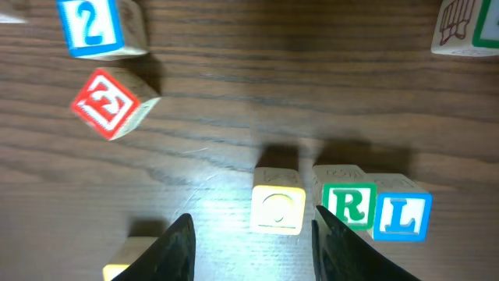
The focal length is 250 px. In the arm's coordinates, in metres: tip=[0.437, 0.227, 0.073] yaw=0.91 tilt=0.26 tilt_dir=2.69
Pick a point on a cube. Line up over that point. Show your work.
Cube: pixel (347, 186)
Where the gripper would land: (251, 189)
Offset right in the picture ≈ 0.053 m
Offset up in the picture ≈ 0.001 m
Picture right, in the arm's axes = (cos(yaw), sin(yaw)) = (cos(0.91), sin(0.91)) = (0.614, 0.790)
Picture up, in the arm's axes = (-sin(yaw), cos(yaw)) = (-0.790, 0.614)
Move = offset right × picture right + offset up × picture up = 0.053 × (0.614, 0.790) + 0.001 × (-0.790, 0.614) = (0.032, 0.042) m
Goal = tip + move = (0.437, 0.227) + (0.032, 0.042) = (0.469, 0.269) m
Distance to move = √(0.032² + 0.042²) = 0.053 m
Lined up to begin with (within 0.02 m)? 0.053 ≥ 0.02, so no
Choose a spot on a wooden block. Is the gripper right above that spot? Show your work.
Wooden block: pixel (103, 23)
Where the gripper would land: (251, 189)
Offset right in the picture ≈ -0.076 m
Offset up in the picture ≈ 0.086 m
Picture right, in the arm's axes = (cos(yaw), sin(yaw)) = (cos(0.91), sin(0.91)) = (0.614, 0.790)
Picture up, in the arm's axes = (-sin(yaw), cos(yaw)) = (-0.790, 0.614)
Move = offset right × picture right + offset up × picture up = -0.076 × (0.614, 0.790) + 0.086 × (-0.790, 0.614) = (-0.115, -0.007) m
Goal = tip + move = (0.437, 0.227) + (-0.115, -0.007) = (0.322, 0.220) m
Distance to move = √((-0.115)² + (-0.007)²) = 0.115 m
Lined up (within 0.02 m)? 0.115 ≥ 0.02, so no
